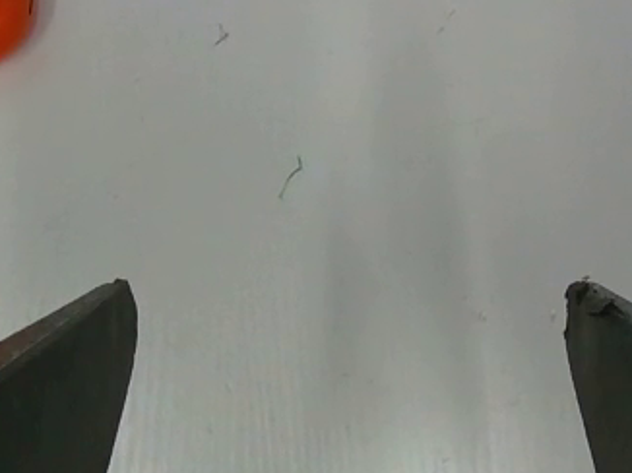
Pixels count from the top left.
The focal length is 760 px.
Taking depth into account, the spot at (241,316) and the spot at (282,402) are 3 cm apart.
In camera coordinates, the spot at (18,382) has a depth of 10 cm.
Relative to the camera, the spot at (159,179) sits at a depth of 27 cm.
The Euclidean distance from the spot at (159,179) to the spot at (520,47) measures 14 cm.
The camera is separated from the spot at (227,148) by 27 cm.
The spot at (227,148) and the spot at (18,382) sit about 18 cm from each other.
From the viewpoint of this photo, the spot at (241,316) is 27 cm away.
